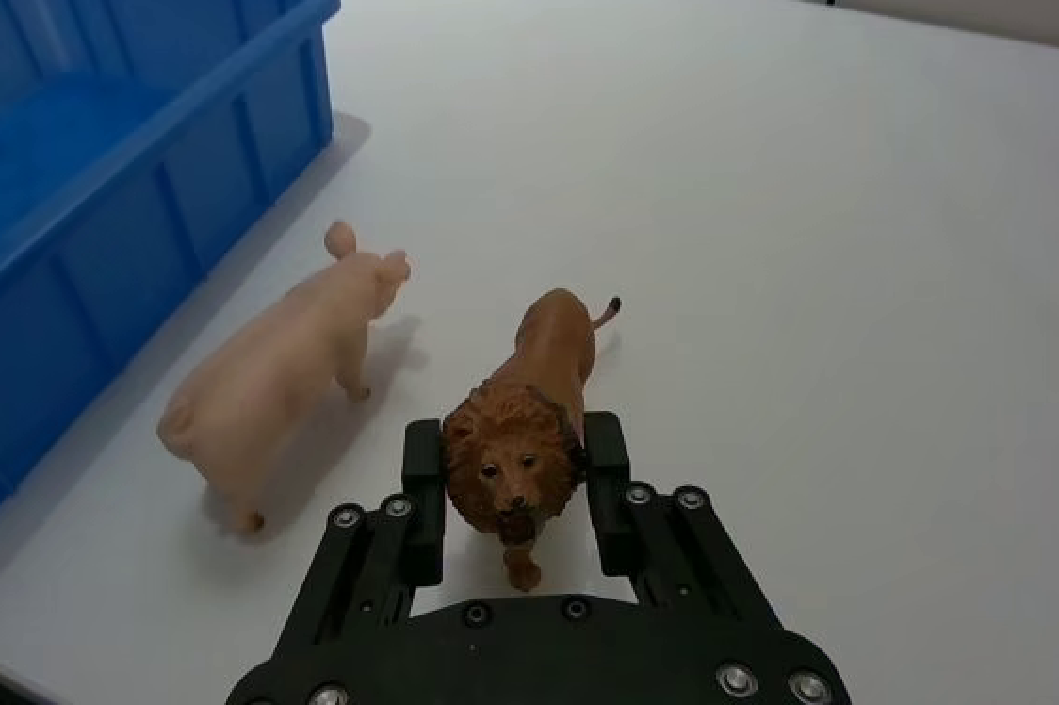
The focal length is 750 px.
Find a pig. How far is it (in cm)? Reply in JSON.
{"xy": [228, 421], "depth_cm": 18.8}
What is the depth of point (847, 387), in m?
0.253
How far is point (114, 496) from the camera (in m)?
0.219
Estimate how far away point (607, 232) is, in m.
0.309
